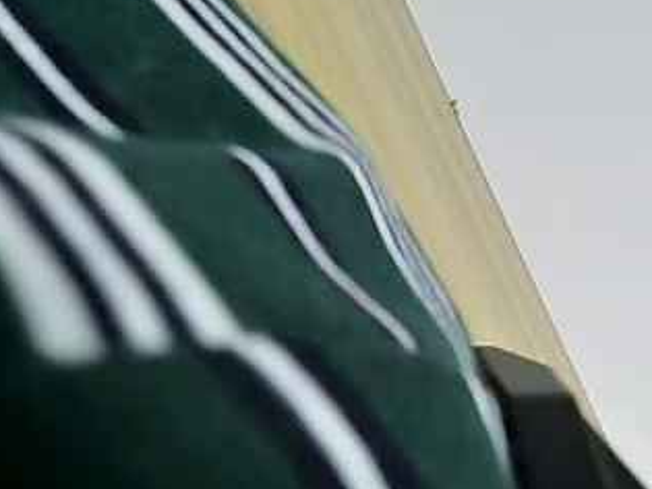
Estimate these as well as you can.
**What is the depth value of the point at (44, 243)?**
8 centimeters.

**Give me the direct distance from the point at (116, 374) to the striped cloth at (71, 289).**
1 centimeter.

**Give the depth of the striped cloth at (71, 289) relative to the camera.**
8 centimeters.

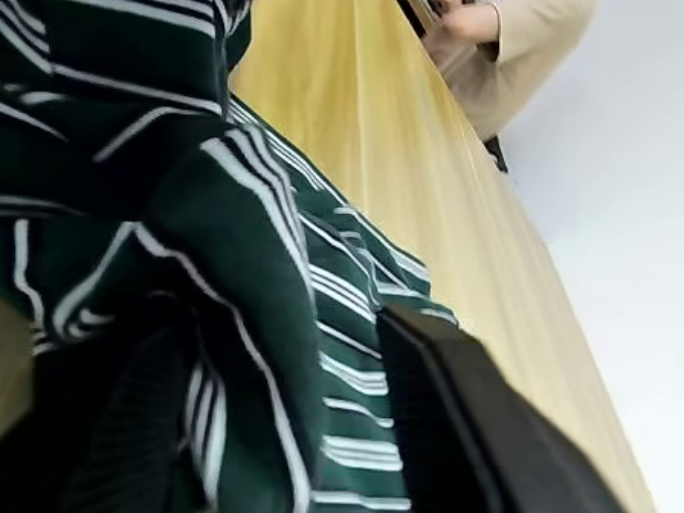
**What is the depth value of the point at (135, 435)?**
7 centimeters.

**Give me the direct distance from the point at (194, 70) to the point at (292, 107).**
22 centimeters.

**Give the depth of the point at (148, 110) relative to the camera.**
10 centimeters.

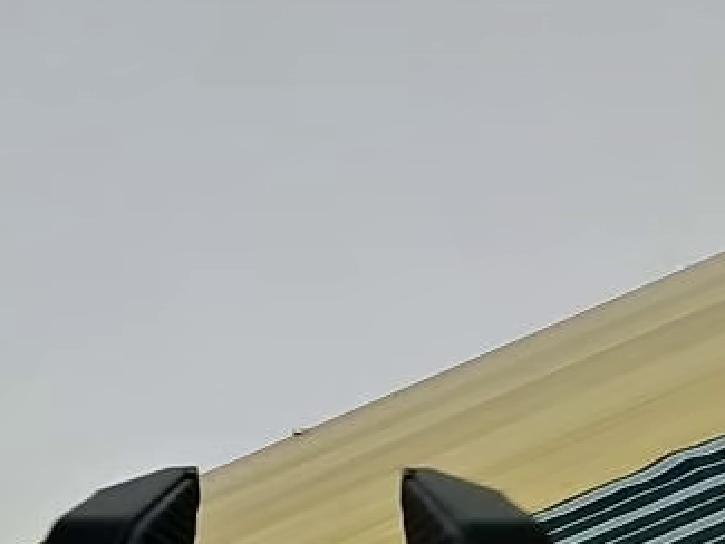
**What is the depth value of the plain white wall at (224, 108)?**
77 centimeters.

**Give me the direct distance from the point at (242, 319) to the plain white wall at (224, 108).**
23 centimeters.

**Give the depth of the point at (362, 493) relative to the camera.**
53 centimeters.

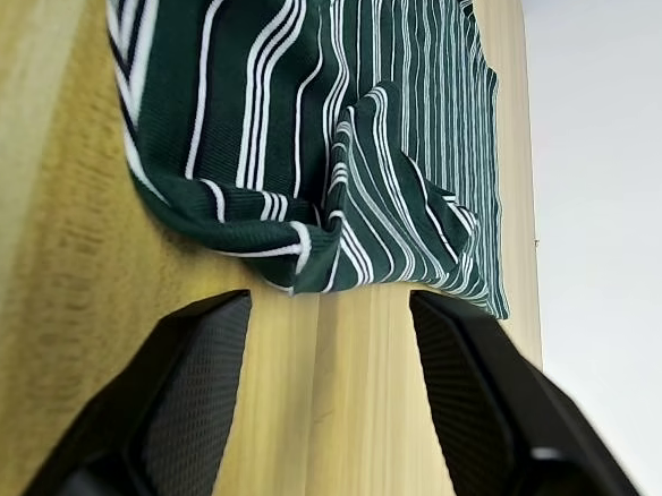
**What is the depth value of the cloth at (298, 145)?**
13 centimeters.

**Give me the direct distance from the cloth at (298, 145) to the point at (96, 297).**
8 centimeters.

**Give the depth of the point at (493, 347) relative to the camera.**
6 centimeters.

